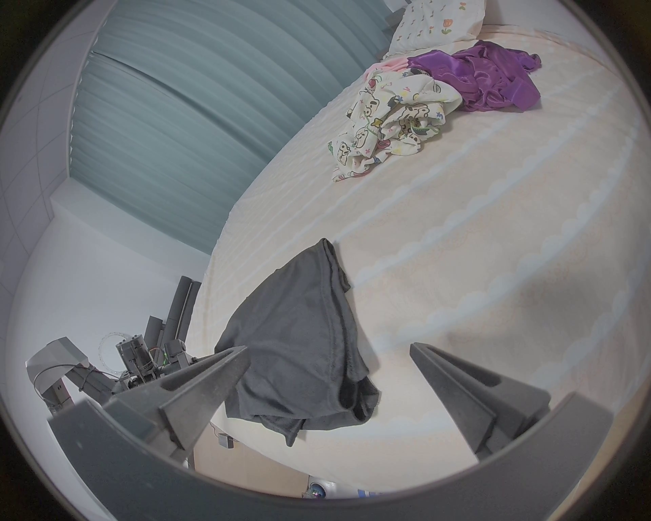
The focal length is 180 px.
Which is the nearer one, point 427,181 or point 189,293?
point 427,181

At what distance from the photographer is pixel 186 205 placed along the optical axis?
1655 millimetres

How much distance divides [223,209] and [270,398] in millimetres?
2096

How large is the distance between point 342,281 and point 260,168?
66.24 inches

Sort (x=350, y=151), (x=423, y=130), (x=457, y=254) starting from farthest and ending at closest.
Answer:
(x=350, y=151) > (x=423, y=130) > (x=457, y=254)

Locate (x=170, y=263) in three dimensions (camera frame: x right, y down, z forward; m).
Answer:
(-2.024, 0.035, 1.840)

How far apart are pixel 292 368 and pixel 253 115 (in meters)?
1.678

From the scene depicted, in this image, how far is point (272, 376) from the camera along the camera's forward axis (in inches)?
7.89

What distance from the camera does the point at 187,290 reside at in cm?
190.1

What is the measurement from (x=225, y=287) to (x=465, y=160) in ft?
2.264

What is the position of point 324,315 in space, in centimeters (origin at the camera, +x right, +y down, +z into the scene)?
(-0.1, 6.1, 19.4)

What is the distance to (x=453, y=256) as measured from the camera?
0.452ft

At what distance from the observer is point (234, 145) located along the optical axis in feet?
4.173

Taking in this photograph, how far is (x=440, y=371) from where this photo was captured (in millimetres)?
60

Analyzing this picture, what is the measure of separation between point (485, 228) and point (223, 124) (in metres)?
1.784

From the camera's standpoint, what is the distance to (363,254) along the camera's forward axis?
0.698ft

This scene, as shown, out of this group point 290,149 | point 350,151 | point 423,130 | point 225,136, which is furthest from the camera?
point 225,136

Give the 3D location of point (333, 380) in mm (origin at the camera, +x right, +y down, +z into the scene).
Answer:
(8, 109, 142)

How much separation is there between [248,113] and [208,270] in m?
1.250

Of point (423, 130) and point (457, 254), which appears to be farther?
point (423, 130)

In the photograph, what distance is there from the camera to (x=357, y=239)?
0.756 ft

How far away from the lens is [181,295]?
181.8 centimetres

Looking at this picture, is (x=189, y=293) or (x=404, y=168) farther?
(x=189, y=293)
